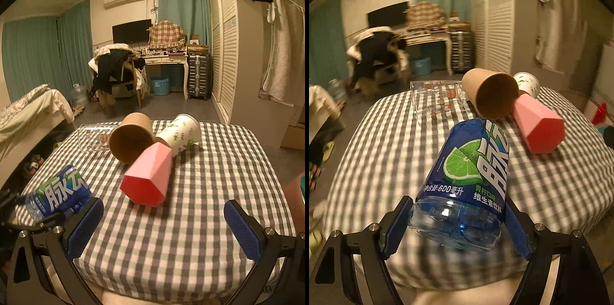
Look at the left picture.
the desk @ <165, 59> depth - 1768 millimeters.
distance camera to the pink faceted cup @ <149, 176> - 177 millimeters.
distance camera to the white leaf-print cup @ <180, 134> - 265 millimeters.
the brown paper cup @ <130, 138> vs pixel <238, 160> depth delta - 53 millimeters.
